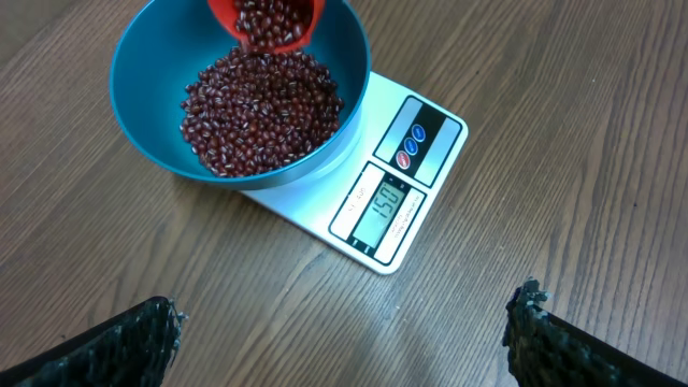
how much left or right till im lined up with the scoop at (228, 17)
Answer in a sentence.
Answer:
In the left-right direction, the scoop at (228, 17) is displaced from the claw by 6.9cm to the left.
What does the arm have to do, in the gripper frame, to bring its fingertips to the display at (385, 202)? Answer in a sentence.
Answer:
In the end effector's own frame, reaching the display at (385, 202) takes a move of 3.2cm to the right, 5.6cm down and 17.7cm forward.
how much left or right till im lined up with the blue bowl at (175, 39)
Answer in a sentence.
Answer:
In the left-right direction, the blue bowl at (175, 39) is displaced from the claw by 12.8cm to the left.
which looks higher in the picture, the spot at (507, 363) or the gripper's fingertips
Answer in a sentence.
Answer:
The gripper's fingertips are higher in the picture.
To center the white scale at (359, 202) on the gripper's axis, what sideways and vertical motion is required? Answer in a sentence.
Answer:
To line the gripper up with the white scale at (359, 202) in its own frame, it should move 1.1cm to the right and 5.5cm down.
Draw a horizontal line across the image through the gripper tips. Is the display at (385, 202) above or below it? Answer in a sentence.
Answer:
The display at (385, 202) appears above the gripper tips in the image.
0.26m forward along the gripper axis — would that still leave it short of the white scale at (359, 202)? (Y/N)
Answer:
N
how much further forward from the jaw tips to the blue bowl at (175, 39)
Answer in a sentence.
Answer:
The gripper's remaining advance to be level with the blue bowl at (175, 39) is 21.6cm.
